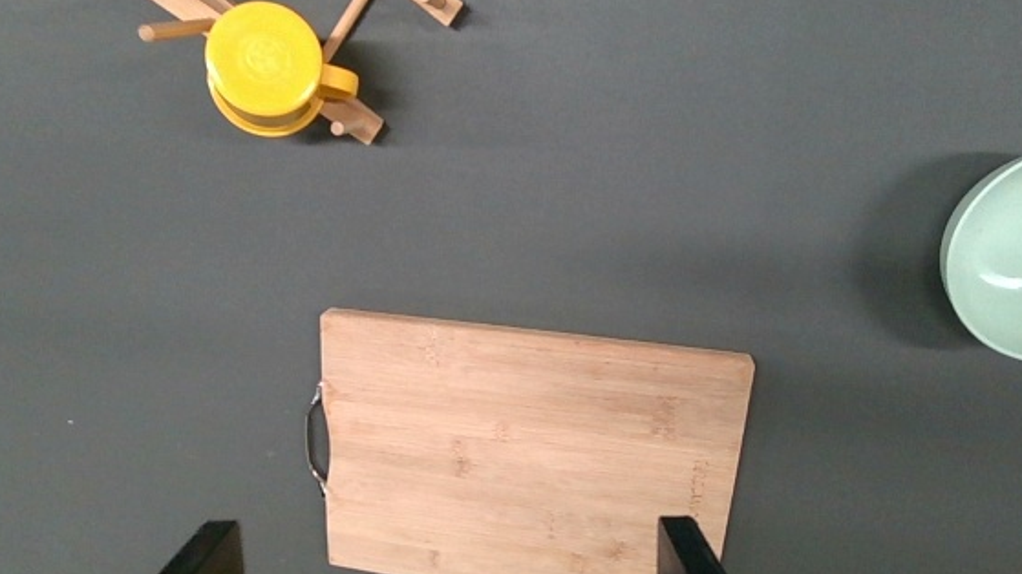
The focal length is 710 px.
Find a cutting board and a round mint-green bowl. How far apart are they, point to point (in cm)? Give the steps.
Cutting board: pixel (511, 461), depth ≈ 56.4 cm
Round mint-green bowl: pixel (1010, 242), depth ≈ 46.1 cm
Offset in the image plane ≈ 36.6 cm
Depth offset = 56.4 - 46.1 = 10.3 cm
Total distance = √(offset in the image plane² + depth offset²) = √(36.6² + 10.3²) = 38.0 cm
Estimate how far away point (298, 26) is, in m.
0.42
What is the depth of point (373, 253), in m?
0.55
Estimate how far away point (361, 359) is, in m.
0.56
